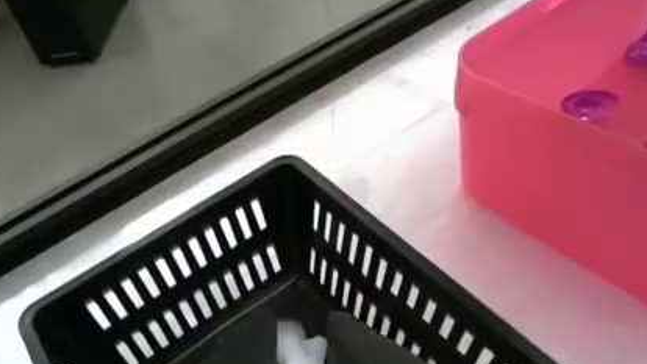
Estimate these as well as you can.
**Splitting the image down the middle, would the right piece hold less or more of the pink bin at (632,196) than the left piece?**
more

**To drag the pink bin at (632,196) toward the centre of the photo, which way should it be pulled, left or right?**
left

